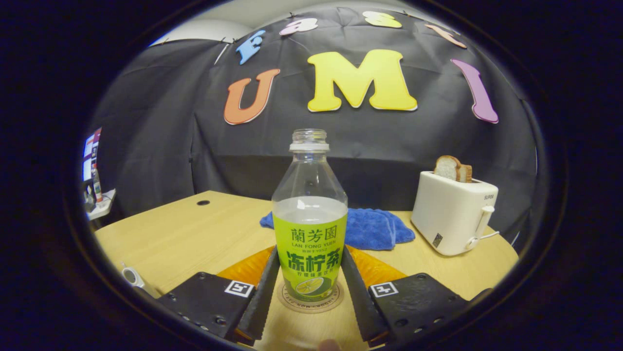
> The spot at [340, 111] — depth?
441 millimetres
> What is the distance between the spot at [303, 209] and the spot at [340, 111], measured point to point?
442 millimetres
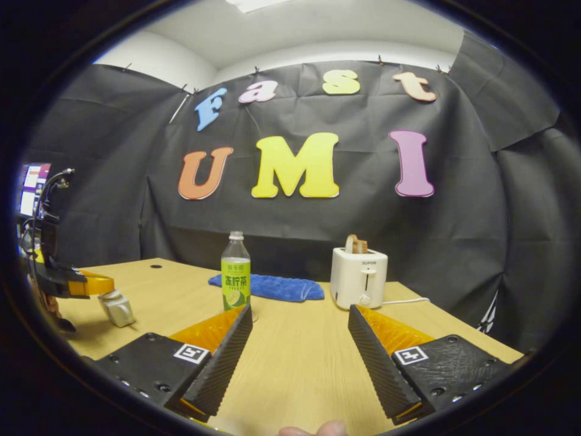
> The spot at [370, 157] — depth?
651 millimetres
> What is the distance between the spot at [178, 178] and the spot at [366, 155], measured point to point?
961 millimetres
